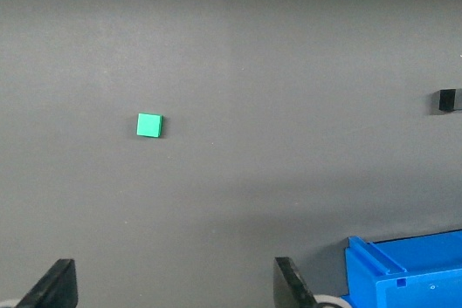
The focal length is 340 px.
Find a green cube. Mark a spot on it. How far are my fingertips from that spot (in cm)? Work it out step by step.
Where the fingertips would meet: pixel (176, 280), depth: about 16.4 cm
Green cube: pixel (148, 126), depth: about 56.6 cm
Ahead = object depth - fingertip depth = 56.6 - 16.4 = 40.2 cm
Right of the fingertips: about -7.1 cm
Down from the fingertips: about -10.6 cm
Distance = sqrt(ahead^2 + right^2 + down^2) = sqrt(40.2^2 + (-7.1)^2 + (-10.6)^2) = 42.2 cm
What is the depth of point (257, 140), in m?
0.591
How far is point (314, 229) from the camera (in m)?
0.616
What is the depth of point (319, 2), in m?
0.555
